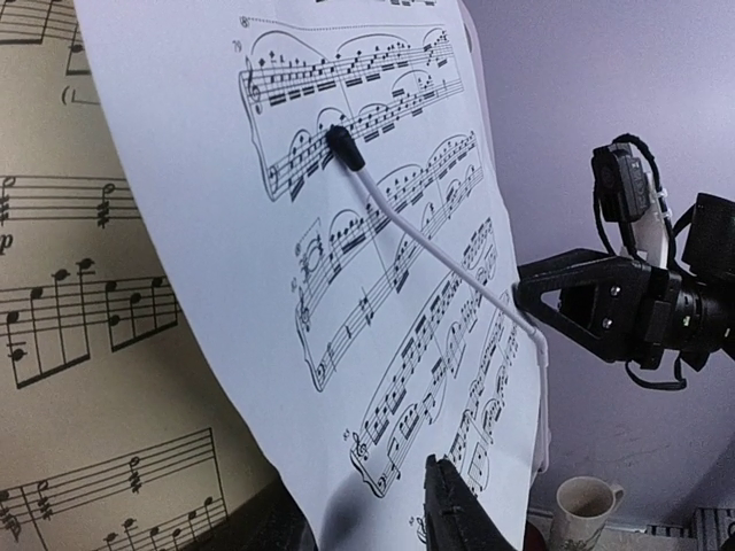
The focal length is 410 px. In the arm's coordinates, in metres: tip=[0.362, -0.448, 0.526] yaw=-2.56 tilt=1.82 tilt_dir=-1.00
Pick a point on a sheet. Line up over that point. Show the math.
Sheet: pixel (361, 361)
Going straight down, the gripper lands at: (373, 477)
Error right in the picture ≈ -0.001 m
Error up in the picture ≈ 0.014 m
Picture right, in the arm's axes = (cos(yaw), sin(yaw)) = (cos(-2.56), sin(-2.56)) = (-0.836, -0.549)
Picture up, in the arm's axes = (-sin(yaw), cos(yaw)) = (0.549, -0.836)
Move = error right * picture right + error up * picture up = -0.001 * (-0.836, -0.549) + 0.014 * (0.549, -0.836) = (0.009, -0.011) m
Target = tip + move = (0.362, -0.448) + (0.009, -0.011) = (0.371, -0.459) m
Length of the move = sqrt(0.009^2 + (-0.011)^2) = 0.014 m
Already lined up (within 0.02 m)? 0.014 < 0.02, so yes
